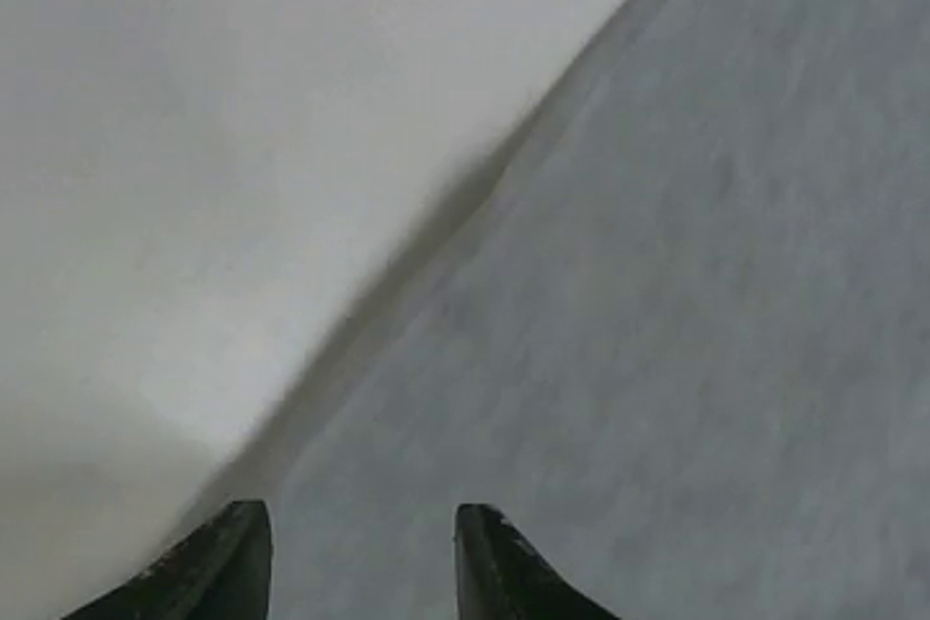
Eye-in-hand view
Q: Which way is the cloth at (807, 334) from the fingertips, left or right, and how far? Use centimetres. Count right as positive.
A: 11.4
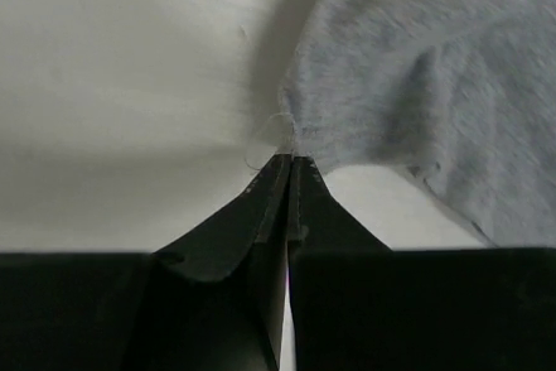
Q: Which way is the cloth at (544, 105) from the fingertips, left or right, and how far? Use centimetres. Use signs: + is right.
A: 10.0
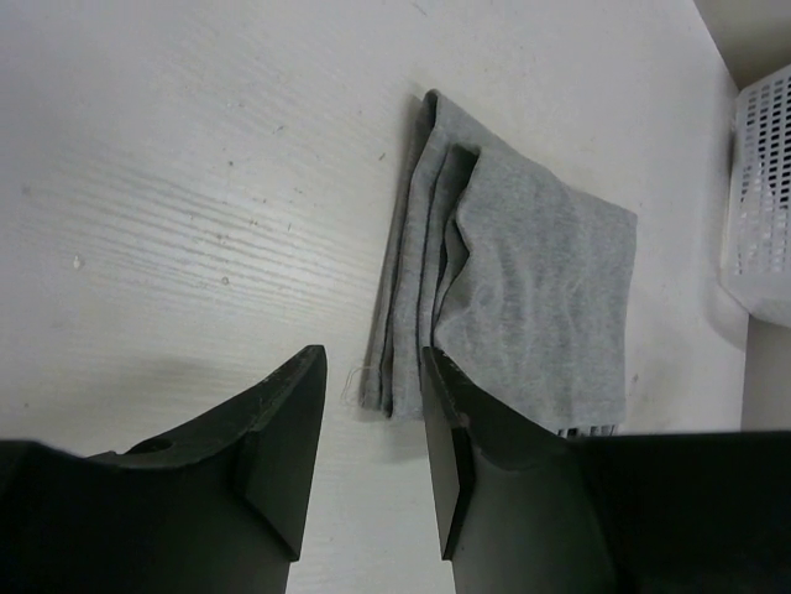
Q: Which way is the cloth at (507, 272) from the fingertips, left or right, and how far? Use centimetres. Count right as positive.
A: 7.5
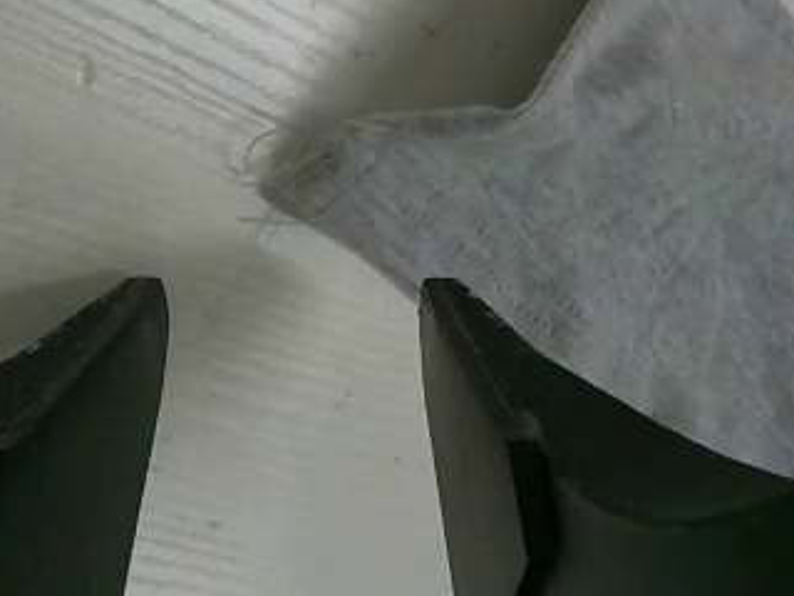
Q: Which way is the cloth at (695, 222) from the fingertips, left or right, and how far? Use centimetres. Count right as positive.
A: 8.2
